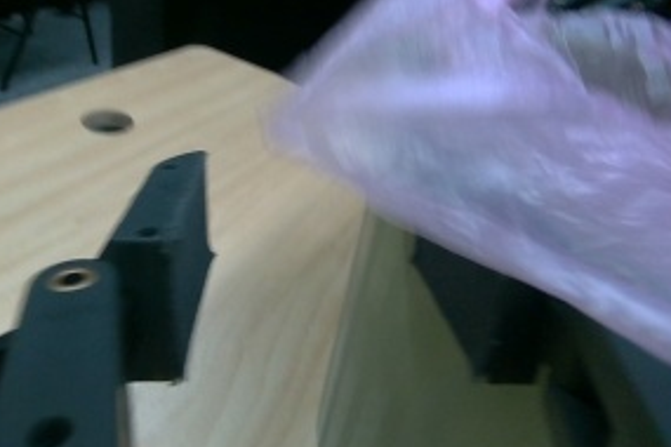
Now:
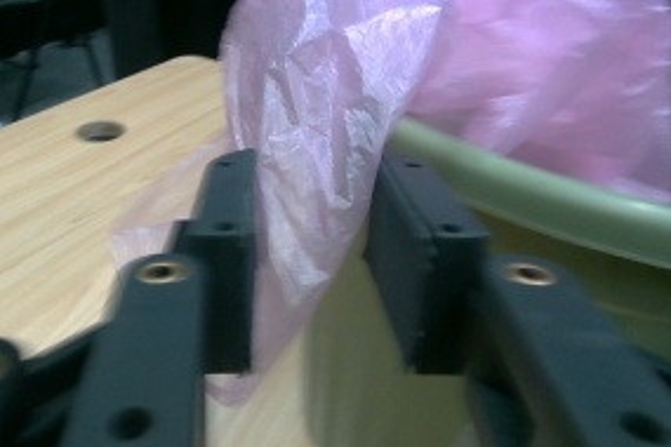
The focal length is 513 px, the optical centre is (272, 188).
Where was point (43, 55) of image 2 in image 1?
[38, 21]
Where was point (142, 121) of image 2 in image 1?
[152, 114]
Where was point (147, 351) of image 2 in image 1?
on the gripper
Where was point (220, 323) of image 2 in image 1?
on the gripper
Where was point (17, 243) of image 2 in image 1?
[17, 241]
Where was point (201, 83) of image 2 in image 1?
[215, 79]
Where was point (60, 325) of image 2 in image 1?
hidden
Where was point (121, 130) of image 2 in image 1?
[129, 122]
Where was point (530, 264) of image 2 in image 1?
on the gripper
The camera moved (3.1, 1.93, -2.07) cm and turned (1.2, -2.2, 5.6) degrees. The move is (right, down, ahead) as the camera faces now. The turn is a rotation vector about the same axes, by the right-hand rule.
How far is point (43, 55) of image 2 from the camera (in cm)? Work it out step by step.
In image 1: (38, 21)
Lens distortion: small
Without the rotation = (38, 21) rotated by (-1.2, 2.2, -5.6) degrees = (48, 58)
Shift in x = 48 - 43 = 5 px, too small to triangulate
Depth by eye ~ 250.6 cm
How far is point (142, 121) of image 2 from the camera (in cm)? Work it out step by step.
In image 1: (152, 114)
Lens distortion: small
Without the rotation = (152, 114) rotated by (-1.2, 2.2, -5.6) degrees = (167, 136)
Shift in x = 167 - 142 = 25 px
Pixels from centre = 167 - 272 = -105 px
Depth = (focal length * move right - pixels from centre * move ahead) / shift = (513 * 3.1 - (-105) * (-2.07)) / 25 = (1590.3 - 217.35) / 25 = 1372.95 / 25 = 54.9 cm
